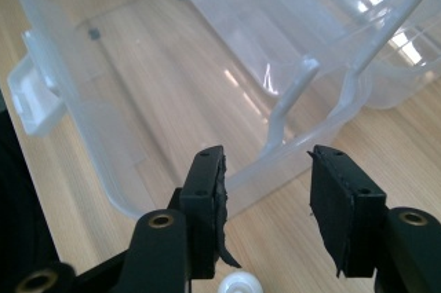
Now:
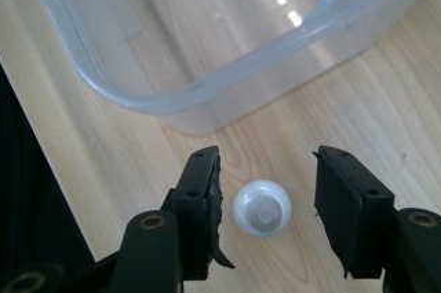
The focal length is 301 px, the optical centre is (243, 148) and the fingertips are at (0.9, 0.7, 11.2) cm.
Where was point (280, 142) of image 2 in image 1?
[256, 240]
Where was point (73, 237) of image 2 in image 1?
out of view
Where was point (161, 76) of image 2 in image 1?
[160, 190]
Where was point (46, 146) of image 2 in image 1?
[62, 254]
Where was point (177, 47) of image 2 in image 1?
[173, 169]
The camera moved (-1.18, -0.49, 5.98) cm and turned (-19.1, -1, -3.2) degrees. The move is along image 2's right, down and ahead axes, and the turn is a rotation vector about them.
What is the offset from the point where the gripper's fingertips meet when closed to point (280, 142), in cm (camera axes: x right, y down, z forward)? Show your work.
Match in image 1: (256, 240)
Lens distortion: small
With the camera's turn undone = (256, 240) rotated by (19.1, 1, 3.2) degrees = (258, 138)
Disparity in x = 258 - 280 = -22 px
Pixels from centre = 258 - 243 = 15 px
Depth = (focal length * move right - pixels from centre * move ahead) / disparity = (301 * (-1.18) - 15 * 5.98) / (-22) = (-355.18 - 89.7) / (-22) = -444.88 / (-22) = 20.2 cm
Right of the camera = (x - centre x) * depth / focal length = (280 - 243) * 20.2 / 301 = 2.5 cm
Down from the camera = (y - centre y) * depth / focal length = (142 - 148) * 20.2 / 301 = -0.4 cm
From the fingertips = (right, down, depth) - fingertips = (2.5, -0.4, 20.2) - (0.9, 0.7, 11.2) = (1.6, -1.1, 9.0) cm
If I closed now, would that point be between the fingertips? no
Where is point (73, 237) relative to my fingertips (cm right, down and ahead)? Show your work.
Match in image 1: out of view, so can't triangulate
Depth by eye ~ 26.6 cm
Right of the camera = (x - centre x) * depth / focal length = (73 - 243) * 26.6 / 301 = -15.0 cm
Down from the camera = (y - centre y) * depth / focal length = (237 - 148) * 26.6 / 301 = 7.9 cm
From the fingertips = (right, down, depth) - fingertips = (-15.0, 7.9, 26.6) - (0.9, 0.7, 11.2) = (-15.9, 7.2, 15.4) cm
If I closed now, would that point be between the fingertips? no
